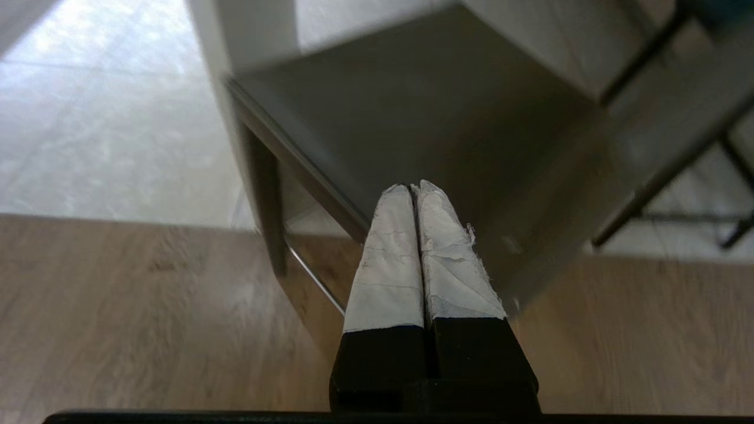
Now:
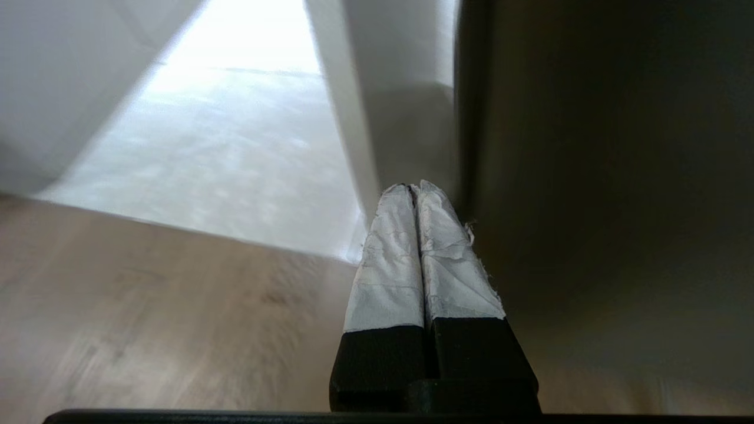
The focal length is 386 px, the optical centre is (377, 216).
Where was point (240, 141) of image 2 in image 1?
[112, 134]
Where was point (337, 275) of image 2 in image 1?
[222, 241]
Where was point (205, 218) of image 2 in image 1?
[80, 205]
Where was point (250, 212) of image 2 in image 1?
[129, 197]
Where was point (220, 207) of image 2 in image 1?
[95, 194]
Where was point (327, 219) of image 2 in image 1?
[208, 196]
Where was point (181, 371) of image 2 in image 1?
[66, 343]
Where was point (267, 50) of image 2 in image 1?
[134, 53]
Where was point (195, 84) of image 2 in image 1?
[52, 82]
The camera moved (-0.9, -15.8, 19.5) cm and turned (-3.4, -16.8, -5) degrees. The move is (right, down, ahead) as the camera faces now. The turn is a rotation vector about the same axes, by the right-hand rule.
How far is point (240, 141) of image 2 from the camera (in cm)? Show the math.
Same point in image 1: (112, 134)
Lens distortion: small
Corrected for the turn = (112, 134) rotated by (3.4, 16.8, 5) degrees = (259, 107)
Disparity in y = 107 - 141 = -34 px
Pixels from centre = 107 - 216 = -109 px
Depth = (focal length · move down - pixels from centre · move ahead) / disparity = (386 · (-15.8) - (-109) · 19.5) / (-34) = (-6098.8 - (-2125.5)) / (-34) = -3973.3 / (-34) = 116.9 cm
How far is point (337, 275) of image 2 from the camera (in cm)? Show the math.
Same point in image 1: (222, 241)
Lens distortion: small
Corrected for the turn = (222, 241) rotated by (3.4, 16.8, 5) degrees = (342, 209)
Disparity in y = 209 - 275 = -66 px
Pixels from centre = 209 - 216 = -7 px
Depth = (focal length · move down - pixels from centre · move ahead) / disparity = (386 · (-15.8) - (-7) · 19.5) / (-66) = (-6098.8 - (-136.5)) / (-66) = -5962.3 / (-66) = 90.3 cm
